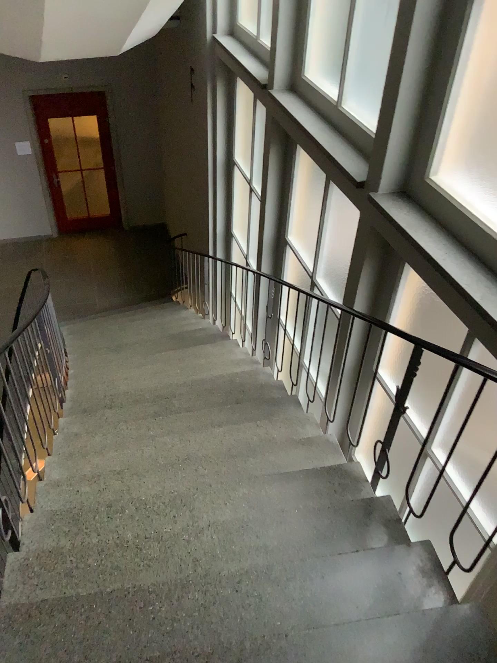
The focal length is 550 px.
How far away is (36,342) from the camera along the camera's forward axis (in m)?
2.94

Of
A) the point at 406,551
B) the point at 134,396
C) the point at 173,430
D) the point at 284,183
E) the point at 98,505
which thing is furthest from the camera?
the point at 284,183

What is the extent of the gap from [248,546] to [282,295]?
236 centimetres

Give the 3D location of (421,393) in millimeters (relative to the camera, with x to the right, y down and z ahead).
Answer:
(910, 361, 2871)

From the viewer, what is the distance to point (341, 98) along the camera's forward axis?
3369 millimetres

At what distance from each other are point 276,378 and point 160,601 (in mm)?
2474

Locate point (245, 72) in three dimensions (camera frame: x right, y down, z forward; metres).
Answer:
(-0.01, -2.08, 4.56)

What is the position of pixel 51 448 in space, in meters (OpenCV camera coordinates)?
(-1.17, 0.74, 3.30)

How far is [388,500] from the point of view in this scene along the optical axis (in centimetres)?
247

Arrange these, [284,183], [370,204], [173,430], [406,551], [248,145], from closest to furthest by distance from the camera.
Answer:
[406,551] → [370,204] → [173,430] → [284,183] → [248,145]

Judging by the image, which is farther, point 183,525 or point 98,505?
point 98,505

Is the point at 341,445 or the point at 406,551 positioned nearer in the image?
the point at 406,551

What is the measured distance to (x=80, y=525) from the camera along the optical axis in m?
2.39

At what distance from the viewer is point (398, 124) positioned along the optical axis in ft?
8.49

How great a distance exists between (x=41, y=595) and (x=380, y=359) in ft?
6.96

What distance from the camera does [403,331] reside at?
3068mm

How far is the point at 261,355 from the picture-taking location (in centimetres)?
461

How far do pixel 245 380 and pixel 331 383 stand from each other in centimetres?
128

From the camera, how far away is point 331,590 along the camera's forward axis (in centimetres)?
191

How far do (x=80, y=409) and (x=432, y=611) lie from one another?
2.80 metres

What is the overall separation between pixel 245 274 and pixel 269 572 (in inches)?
124

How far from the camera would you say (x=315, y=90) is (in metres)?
3.67

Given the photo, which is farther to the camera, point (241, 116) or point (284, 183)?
point (241, 116)
